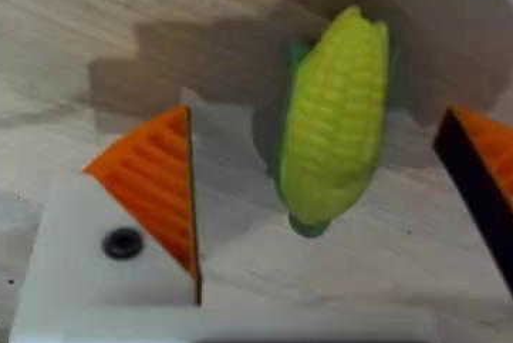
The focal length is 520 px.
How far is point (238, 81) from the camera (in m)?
0.193
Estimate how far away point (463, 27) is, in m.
0.180
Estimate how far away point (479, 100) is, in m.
0.196
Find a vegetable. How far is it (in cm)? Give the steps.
Location: (334, 114)
Edge pixels: (286, 115), (381, 128)
Apparent span = √((381 - 286)² + (128 - 115)²) = 96 px
True span ≈ 3.2 cm
Depth = focal length · true span / apparent span = 520 · 3.2 / 96 = 17.3 cm
